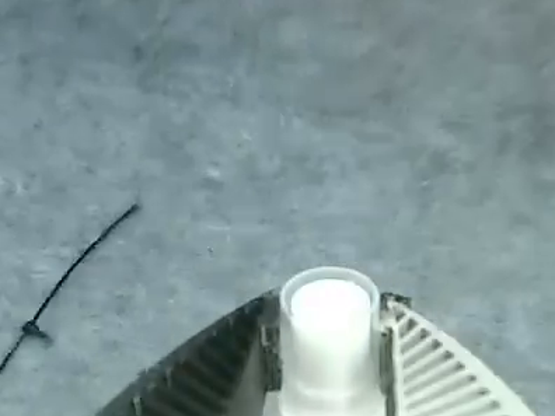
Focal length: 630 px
lens-to-spot at (461, 178) distance: 9 inches
estimated 3D distance, the spot at (461, 178) to the spot at (543, 7): 3 inches
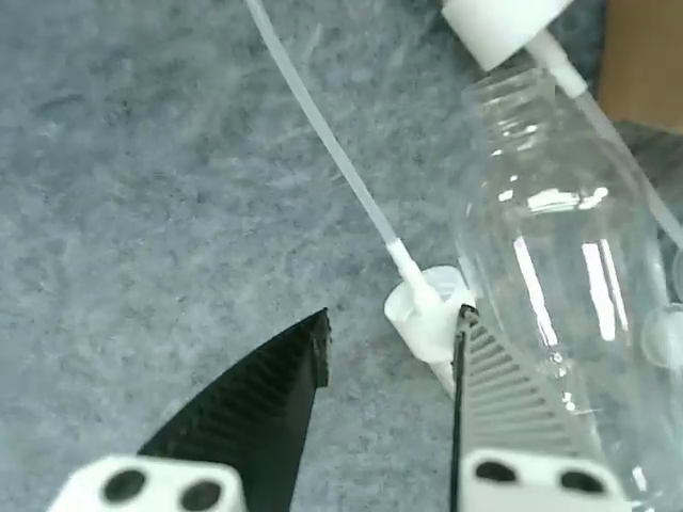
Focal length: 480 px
lens-to-spot at (244, 238) distance: 5 inches
estimated 3D distance, the spot at (349, 149) to the spot at (609, 346): 4 inches
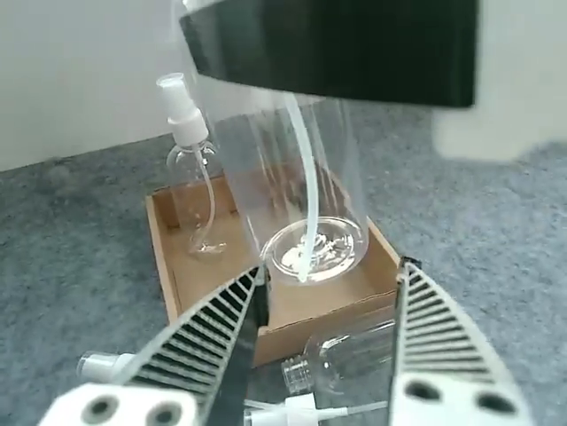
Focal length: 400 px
lens-to-spot at (280, 343) distance: 10 inches
estimated 3D distance, the spot at (97, 62) to the uncapped bottle at (350, 355): 14 inches
